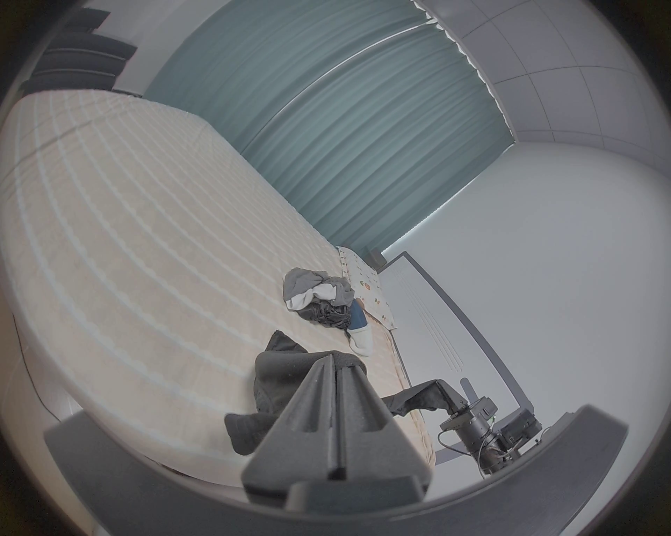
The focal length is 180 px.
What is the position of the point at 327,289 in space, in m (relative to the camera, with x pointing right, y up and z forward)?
(-0.022, -0.071, 0.586)

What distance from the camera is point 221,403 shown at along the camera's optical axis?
21.9 centimetres

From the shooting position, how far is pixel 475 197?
1.381m

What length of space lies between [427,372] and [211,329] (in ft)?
3.046

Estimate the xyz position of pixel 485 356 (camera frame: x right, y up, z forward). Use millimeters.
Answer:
(671, -396, 608)

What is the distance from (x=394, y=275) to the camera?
4.822ft

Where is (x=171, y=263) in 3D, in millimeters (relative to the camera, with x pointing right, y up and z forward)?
(-335, 9, 295)

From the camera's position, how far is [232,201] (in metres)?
0.648

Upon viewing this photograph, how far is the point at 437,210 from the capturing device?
1.714 m

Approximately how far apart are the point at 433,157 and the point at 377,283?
136.6 centimetres

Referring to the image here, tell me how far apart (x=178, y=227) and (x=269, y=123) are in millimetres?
1530

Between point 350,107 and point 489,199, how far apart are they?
57.50 inches

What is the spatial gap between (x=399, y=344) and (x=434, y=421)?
0.474 metres

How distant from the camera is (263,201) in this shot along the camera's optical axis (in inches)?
36.63

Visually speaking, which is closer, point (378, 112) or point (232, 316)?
point (232, 316)

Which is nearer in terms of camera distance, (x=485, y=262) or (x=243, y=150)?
(x=485, y=262)

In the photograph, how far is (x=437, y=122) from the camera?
4.300 ft

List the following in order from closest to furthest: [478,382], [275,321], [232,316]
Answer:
[232,316]
[275,321]
[478,382]

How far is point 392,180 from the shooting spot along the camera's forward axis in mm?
1596

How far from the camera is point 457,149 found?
1427 millimetres

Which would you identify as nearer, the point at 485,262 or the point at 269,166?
the point at 485,262

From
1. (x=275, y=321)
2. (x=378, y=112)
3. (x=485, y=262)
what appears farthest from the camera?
(x=378, y=112)

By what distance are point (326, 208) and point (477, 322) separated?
1.515 meters
